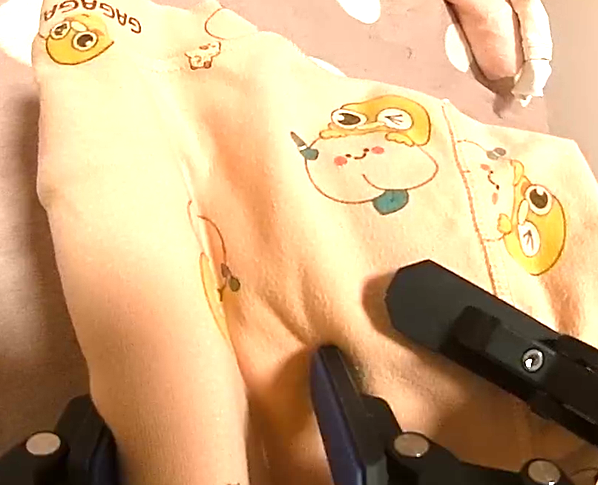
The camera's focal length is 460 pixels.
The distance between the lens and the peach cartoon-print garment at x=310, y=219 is 0.117 metres.
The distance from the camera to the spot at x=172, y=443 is 0.078 metres.
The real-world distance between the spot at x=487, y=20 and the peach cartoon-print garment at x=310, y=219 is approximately 0.529 metres.
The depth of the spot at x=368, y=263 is 0.115 metres.
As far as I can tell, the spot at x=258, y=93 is 0.130 metres from the camera.
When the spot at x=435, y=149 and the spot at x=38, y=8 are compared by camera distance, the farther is the spot at x=38, y=8.
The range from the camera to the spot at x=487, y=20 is 0.498 metres.
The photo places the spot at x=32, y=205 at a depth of 0.146 metres.
